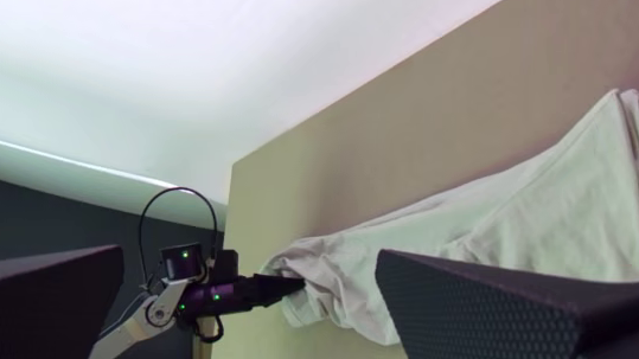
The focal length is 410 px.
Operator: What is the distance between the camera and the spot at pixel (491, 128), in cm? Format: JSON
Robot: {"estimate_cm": 43.5}
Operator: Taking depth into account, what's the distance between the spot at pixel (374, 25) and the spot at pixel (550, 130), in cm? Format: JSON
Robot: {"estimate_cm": 29.7}
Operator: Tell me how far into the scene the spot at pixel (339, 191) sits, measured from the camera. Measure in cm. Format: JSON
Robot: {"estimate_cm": 64.7}
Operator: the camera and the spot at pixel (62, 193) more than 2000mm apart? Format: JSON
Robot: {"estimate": false}
